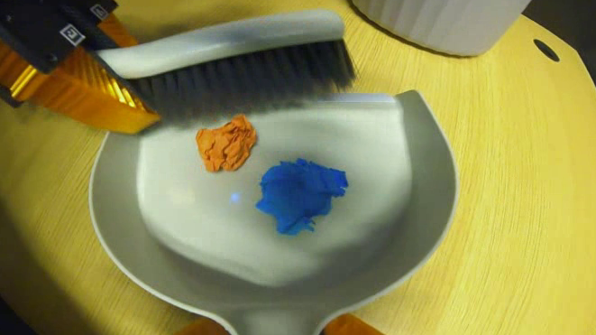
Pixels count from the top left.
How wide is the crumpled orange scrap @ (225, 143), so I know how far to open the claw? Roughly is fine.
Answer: About 4 cm across.
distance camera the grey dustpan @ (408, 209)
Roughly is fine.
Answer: 16 cm.
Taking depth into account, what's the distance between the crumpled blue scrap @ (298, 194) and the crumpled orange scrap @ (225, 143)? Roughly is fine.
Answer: It's about 6 cm.
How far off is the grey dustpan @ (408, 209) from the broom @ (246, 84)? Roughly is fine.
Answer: I'd say 12 cm.
